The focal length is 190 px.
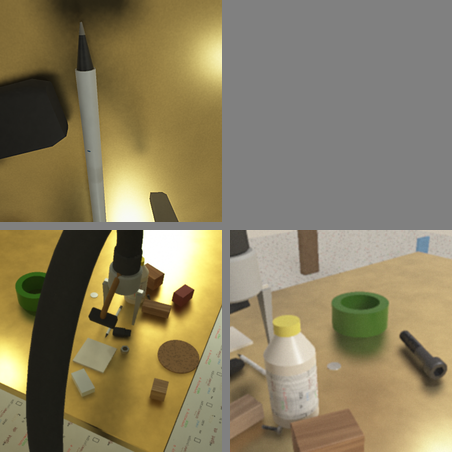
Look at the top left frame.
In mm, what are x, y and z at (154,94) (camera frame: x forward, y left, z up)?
(79, -18, 7)

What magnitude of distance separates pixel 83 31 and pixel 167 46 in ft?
0.100

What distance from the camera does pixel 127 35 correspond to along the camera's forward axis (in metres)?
0.068

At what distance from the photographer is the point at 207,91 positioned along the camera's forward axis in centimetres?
8.1

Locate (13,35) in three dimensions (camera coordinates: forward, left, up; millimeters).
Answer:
(65, 33, 25)

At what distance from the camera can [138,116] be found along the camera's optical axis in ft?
0.273

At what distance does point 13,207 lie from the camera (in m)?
0.102

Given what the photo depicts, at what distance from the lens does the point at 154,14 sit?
6.6 cm

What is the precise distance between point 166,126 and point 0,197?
0.089 metres

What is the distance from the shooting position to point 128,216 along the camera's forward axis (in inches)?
4.46

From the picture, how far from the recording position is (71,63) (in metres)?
0.071

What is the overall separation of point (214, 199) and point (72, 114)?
0.315 feet

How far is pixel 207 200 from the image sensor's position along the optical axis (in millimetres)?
112

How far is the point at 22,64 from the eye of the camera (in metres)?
0.070

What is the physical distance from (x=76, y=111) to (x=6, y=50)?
0.108 ft

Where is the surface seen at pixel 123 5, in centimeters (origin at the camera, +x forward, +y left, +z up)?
(6.4, -0.4, 3.5)
